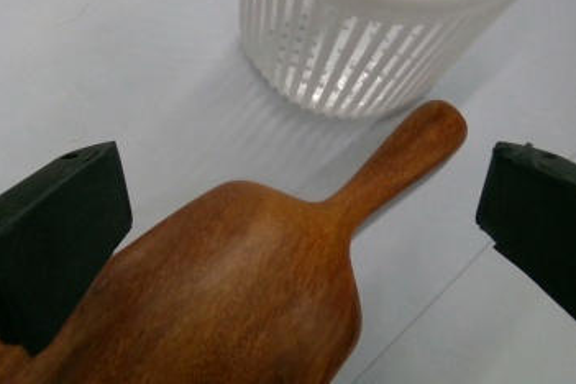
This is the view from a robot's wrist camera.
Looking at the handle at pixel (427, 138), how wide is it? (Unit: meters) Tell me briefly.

In reality, the handle at pixel (427, 138) is 0.021 m wide.

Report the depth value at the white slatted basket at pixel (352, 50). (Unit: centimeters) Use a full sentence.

The estimated depth of the white slatted basket at pixel (352, 50) from the camera is 12.4 cm.

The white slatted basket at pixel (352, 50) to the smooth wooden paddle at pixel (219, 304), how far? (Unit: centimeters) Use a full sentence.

The smooth wooden paddle at pixel (219, 304) lies at a distance from the white slatted basket at pixel (352, 50) of about 9.7 cm.

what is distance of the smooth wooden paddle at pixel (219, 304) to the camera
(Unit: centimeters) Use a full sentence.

Along the camera's viewing axis, the smooth wooden paddle at pixel (219, 304) is 11.3 cm out.

